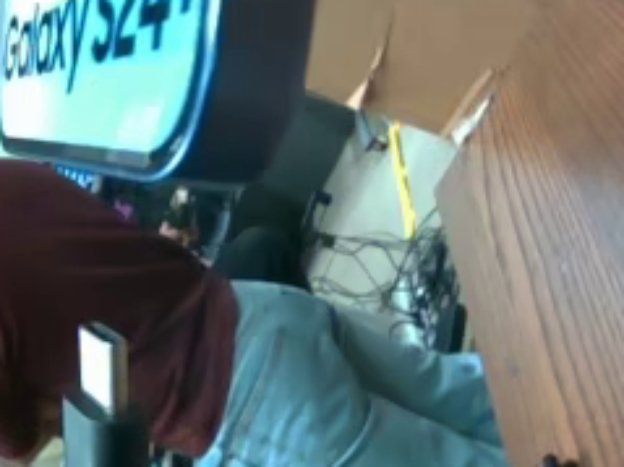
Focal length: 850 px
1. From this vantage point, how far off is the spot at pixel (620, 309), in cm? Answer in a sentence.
The range from the camera to the spot at pixel (620, 309) is 55.9 centimeters.
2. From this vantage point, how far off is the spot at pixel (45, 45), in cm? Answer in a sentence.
The range from the camera to the spot at pixel (45, 45) is 9.7 centimeters.
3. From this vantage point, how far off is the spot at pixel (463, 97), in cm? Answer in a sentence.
The range from the camera to the spot at pixel (463, 97) is 84.3 centimeters.
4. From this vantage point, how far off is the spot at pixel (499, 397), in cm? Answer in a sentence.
The range from the camera to the spot at pixel (499, 397) is 64.1 centimeters.
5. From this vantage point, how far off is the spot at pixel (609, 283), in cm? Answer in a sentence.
The range from the camera to the spot at pixel (609, 283) is 57.9 centimeters.
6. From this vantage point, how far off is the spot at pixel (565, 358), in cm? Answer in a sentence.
The range from the camera to the spot at pixel (565, 358) is 59.1 centimeters.
